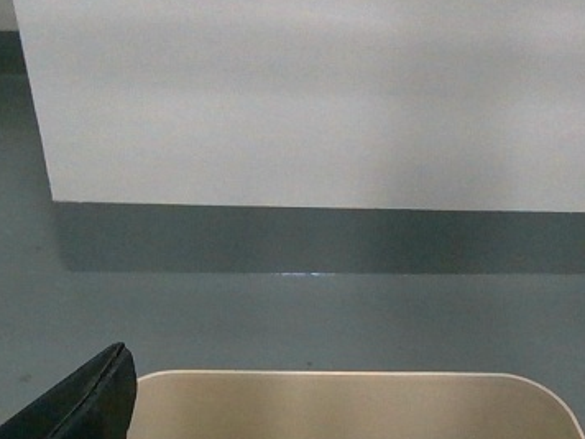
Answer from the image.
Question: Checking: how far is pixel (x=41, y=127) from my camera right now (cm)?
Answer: 90.4cm.

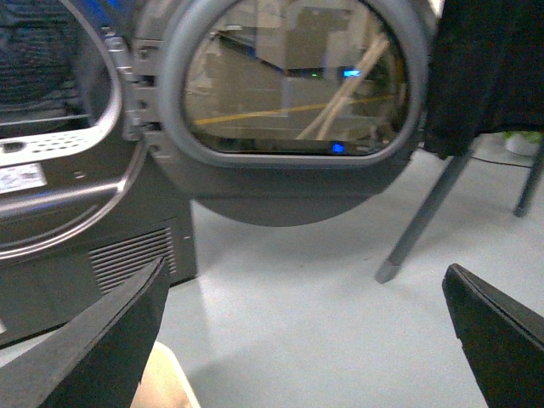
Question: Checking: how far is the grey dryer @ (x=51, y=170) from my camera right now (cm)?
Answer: 57.7cm.

